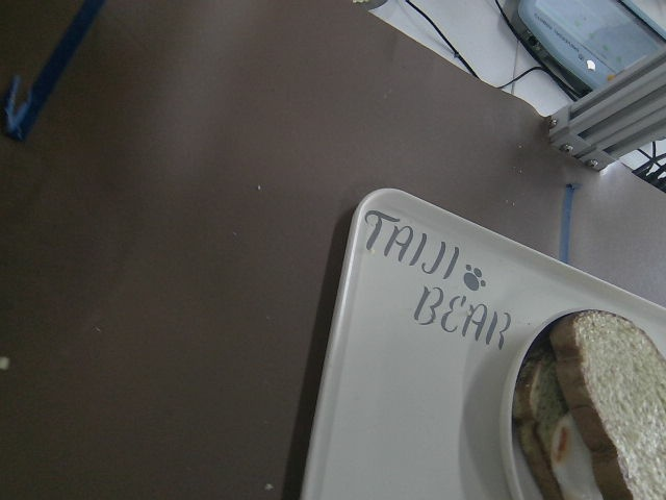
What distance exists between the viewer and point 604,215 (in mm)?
454

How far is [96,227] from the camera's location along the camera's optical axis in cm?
26.8

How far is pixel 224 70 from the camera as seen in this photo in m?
0.329

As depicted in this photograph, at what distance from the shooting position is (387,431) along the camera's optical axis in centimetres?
30.2

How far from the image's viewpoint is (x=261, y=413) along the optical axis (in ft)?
0.904

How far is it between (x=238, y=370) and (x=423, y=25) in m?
0.474

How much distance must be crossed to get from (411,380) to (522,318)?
114mm

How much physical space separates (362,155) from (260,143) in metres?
0.077

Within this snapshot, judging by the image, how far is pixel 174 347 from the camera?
10.49 inches

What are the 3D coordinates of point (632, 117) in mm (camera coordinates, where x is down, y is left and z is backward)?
(-112, -247, -399)

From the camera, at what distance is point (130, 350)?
25.7cm

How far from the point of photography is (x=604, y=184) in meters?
0.467

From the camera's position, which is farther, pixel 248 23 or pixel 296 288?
pixel 248 23

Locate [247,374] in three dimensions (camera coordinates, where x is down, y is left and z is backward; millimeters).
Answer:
(70, 50, -278)

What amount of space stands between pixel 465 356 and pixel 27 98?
1.044ft

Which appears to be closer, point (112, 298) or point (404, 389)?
point (112, 298)

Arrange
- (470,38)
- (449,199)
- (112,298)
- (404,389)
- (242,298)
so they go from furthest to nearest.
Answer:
1. (470,38)
2. (449,199)
3. (404,389)
4. (242,298)
5. (112,298)

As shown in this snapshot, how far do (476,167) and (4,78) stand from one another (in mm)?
332

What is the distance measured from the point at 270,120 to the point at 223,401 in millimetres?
186

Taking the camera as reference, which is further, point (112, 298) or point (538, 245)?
point (538, 245)

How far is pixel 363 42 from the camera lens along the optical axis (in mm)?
390

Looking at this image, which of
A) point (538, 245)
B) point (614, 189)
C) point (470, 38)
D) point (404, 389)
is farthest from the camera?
point (470, 38)

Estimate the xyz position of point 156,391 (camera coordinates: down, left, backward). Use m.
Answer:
(0.073, 0.094, -0.257)
